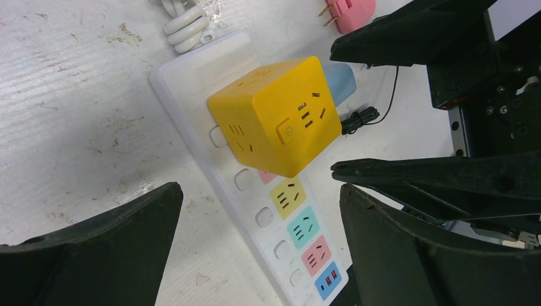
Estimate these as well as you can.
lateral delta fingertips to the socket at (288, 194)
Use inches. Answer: 0.9 inches right
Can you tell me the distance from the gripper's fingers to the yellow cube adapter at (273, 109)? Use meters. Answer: 0.046 meters
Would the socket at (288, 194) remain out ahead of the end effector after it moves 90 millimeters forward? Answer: no
